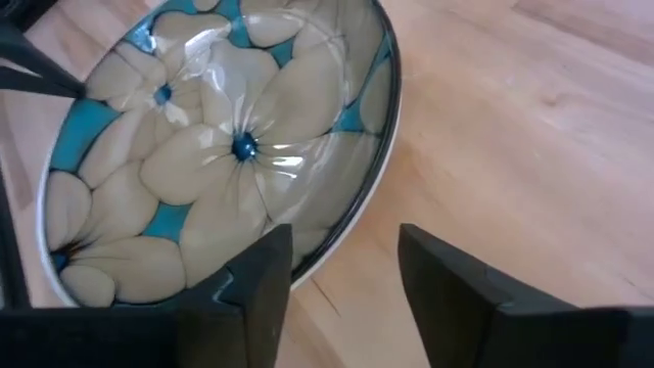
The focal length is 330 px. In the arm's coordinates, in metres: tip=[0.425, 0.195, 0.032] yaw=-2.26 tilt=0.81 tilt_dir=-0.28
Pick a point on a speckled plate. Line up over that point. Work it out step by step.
Speckled plate: pixel (228, 133)
Going straight down, the gripper lands at: (387, 255)
Error right in the image ~ -0.079 m
Error up in the image ~ 0.068 m
Image right, in the arm's axes = (cos(yaw), sin(yaw)) = (cos(-2.26), sin(-2.26)) = (-0.636, -0.772)
Image up, in the arm's axes = (-sin(yaw), cos(yaw)) = (0.772, -0.636)
Move = error right * image right + error up * image up = -0.079 * (-0.636, -0.772) + 0.068 * (0.772, -0.636) = (0.103, 0.018) m
Goal = tip + move = (0.425, 0.195) + (0.103, 0.018) = (0.528, 0.213) m
Distance to move = sqrt(0.103**2 + 0.018**2) = 0.105 m
Lined up to begin with (within 0.02 m)? 0.105 >= 0.02, so no
